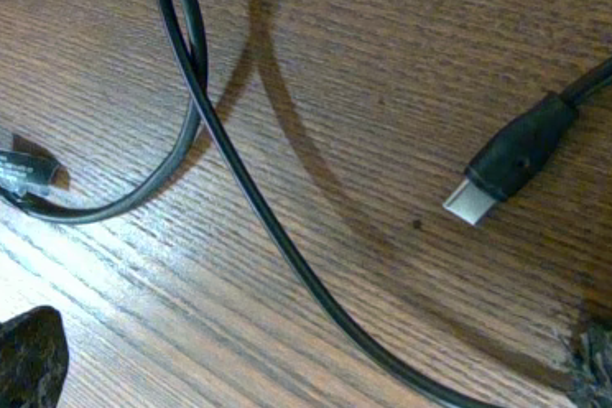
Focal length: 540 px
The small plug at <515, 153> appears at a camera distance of 9.4 centimetres.
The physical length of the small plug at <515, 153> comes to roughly 2.8 centimetres.
